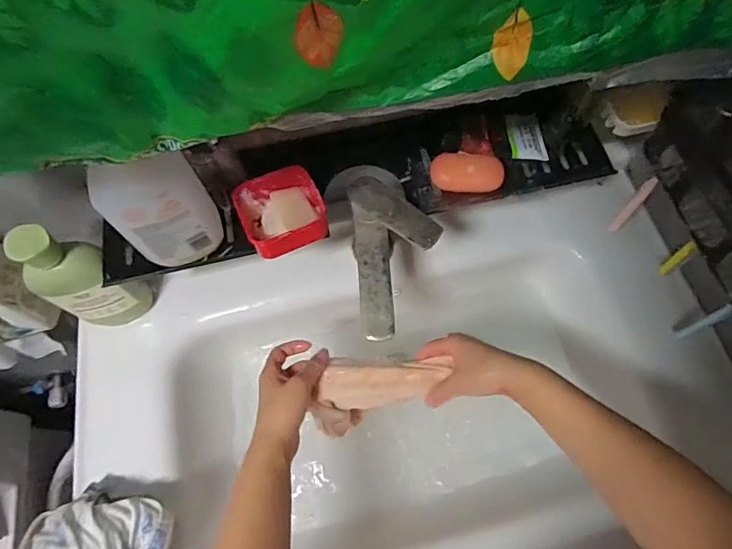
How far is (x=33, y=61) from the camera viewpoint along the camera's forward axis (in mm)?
196

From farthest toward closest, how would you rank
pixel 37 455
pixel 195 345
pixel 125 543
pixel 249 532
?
pixel 37 455, pixel 195 345, pixel 125 543, pixel 249 532

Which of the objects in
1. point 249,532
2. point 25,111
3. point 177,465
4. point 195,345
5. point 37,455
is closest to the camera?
point 25,111

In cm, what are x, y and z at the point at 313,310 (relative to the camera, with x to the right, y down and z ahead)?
(-8.1, 5.4, 75.3)

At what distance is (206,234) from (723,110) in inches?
18.84

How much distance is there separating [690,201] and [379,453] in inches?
19.29

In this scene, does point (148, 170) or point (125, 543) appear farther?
point (125, 543)

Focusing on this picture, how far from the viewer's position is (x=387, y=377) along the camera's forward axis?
0.533 meters

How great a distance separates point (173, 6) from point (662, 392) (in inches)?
26.96

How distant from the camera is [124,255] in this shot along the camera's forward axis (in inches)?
21.29

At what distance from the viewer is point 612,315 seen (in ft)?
2.216

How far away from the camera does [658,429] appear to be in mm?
622

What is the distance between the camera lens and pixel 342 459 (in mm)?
679

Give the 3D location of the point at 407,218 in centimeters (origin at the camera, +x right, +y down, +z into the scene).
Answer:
(4.5, -6.0, 50.8)

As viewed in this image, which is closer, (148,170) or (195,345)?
(148,170)

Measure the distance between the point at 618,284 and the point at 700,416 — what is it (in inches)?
7.43

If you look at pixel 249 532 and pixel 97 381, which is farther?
pixel 97 381

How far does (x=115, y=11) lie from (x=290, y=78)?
8.7cm

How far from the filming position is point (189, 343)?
68.0 centimetres

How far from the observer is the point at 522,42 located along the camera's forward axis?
281 millimetres

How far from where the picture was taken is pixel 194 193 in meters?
0.475

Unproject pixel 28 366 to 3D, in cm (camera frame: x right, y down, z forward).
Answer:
(-66.9, 17.9, 98.8)

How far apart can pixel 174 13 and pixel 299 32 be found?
0.175 feet
